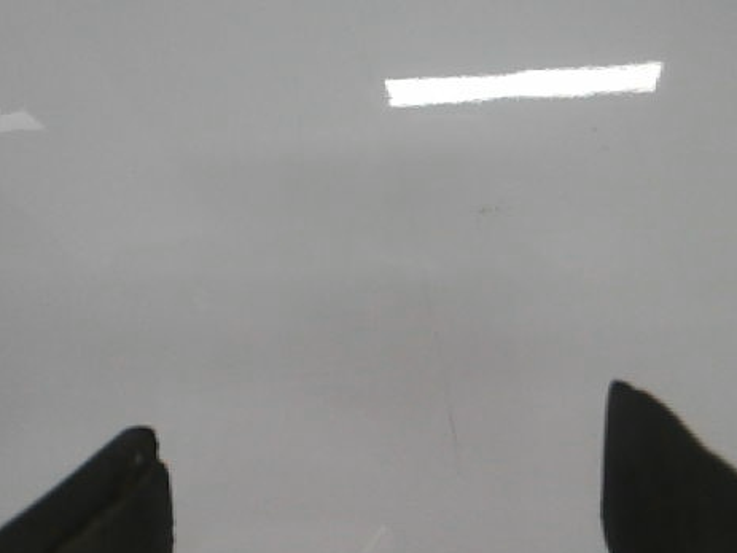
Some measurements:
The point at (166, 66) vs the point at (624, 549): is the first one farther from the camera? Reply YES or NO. YES.
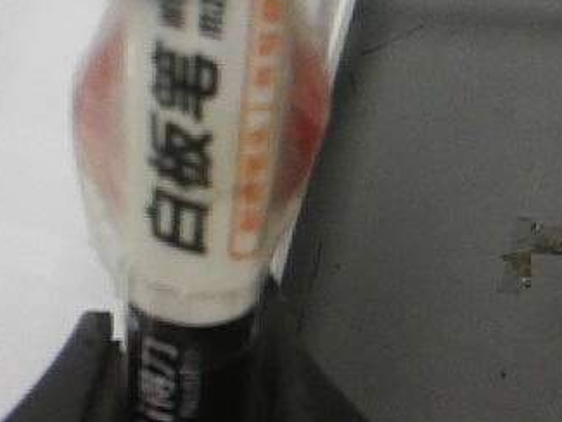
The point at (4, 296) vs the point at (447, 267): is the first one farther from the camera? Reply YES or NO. NO.
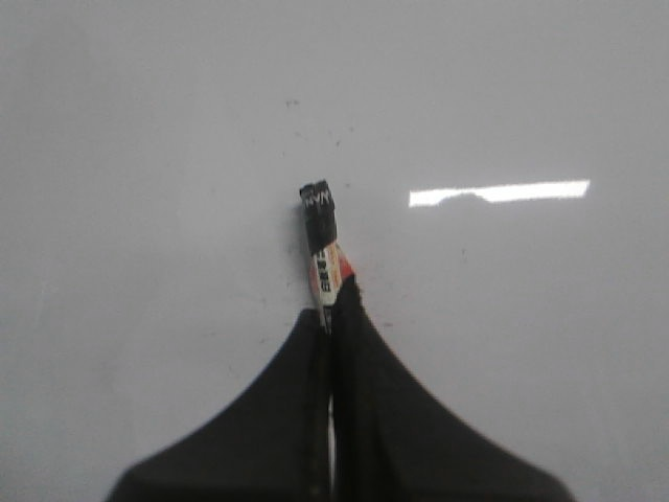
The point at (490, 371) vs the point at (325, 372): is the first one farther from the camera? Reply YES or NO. YES.
